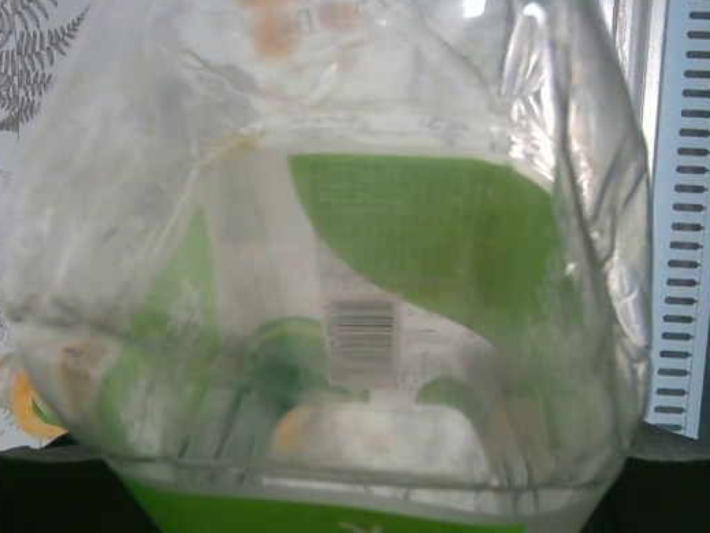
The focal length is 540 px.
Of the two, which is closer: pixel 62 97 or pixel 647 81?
pixel 647 81

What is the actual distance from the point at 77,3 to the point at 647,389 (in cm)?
42.4

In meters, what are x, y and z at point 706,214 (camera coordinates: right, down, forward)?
(0.209, -0.031, 0.311)

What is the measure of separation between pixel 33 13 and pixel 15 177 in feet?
0.335

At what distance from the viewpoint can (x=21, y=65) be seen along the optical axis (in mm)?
338

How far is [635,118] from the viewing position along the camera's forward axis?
0.313 m

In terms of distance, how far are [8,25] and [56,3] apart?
0.034 meters

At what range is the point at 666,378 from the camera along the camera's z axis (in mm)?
319

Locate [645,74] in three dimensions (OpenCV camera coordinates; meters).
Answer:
(0.170, -0.113, 0.309)

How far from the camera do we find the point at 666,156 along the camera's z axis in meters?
0.311

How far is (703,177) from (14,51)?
1.403 feet

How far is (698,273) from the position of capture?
0.313 meters

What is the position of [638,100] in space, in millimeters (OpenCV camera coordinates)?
(167, -97, 310)

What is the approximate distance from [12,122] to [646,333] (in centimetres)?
41.6

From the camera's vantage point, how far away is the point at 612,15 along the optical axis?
30.7 cm

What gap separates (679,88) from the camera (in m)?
0.307

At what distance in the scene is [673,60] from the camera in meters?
0.307

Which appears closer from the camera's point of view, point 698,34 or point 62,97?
point 698,34

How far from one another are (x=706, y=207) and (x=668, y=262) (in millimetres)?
38

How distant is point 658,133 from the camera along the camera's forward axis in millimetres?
310
